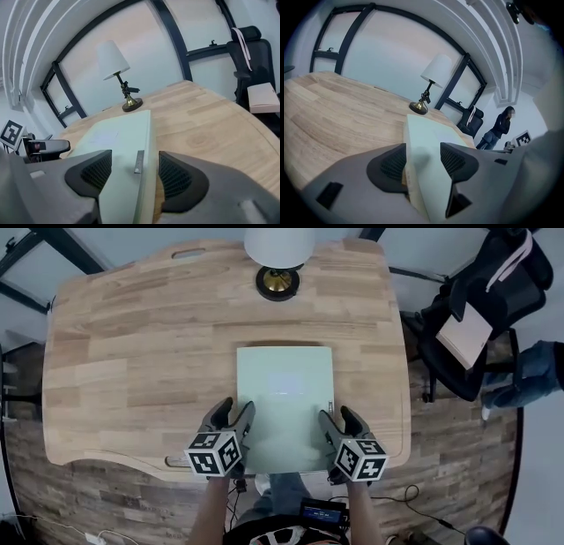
(1) how much farther is the point at (88, 92) compared to the folder at (120, 131)
Reply in plain English.
Solution: by 86 cm
(2) I'm wondering how far the point at (100, 60) is from the folder at (120, 131). Reply in plain English.
Solution: Close to 33 cm.
(3) From where this photo was taken, how far away is the point at (125, 53)? Reply in plain English.
Solution: 78 cm, roughly.
(4) How much distance separates the camera from the point at (83, 147)? Reply in plain English.
Solution: Its depth is about 14 cm.
(5) depth of the point at (78, 77)
Reply in plain English.
Solution: 97 cm.
(6) At what distance from the camera does the point at (177, 90) appear? Reply in plain English.
Solution: 43 cm from the camera.
(7) How far does the camera sit from the point at (163, 148)? Reply in plain English.
Solution: It's roughly 17 cm from the lens.
